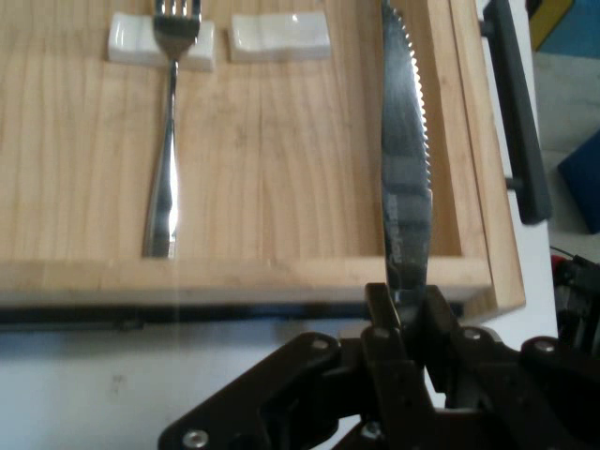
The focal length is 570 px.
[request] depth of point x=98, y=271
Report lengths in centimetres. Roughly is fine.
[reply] 27 centimetres
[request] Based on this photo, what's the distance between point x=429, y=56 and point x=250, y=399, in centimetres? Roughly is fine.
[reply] 30 centimetres
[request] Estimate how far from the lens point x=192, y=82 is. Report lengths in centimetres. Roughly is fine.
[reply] 42 centimetres
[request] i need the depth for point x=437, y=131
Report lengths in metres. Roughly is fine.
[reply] 0.34 metres
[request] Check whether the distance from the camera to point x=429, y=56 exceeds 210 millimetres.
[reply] yes
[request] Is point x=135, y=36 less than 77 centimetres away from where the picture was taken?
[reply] yes
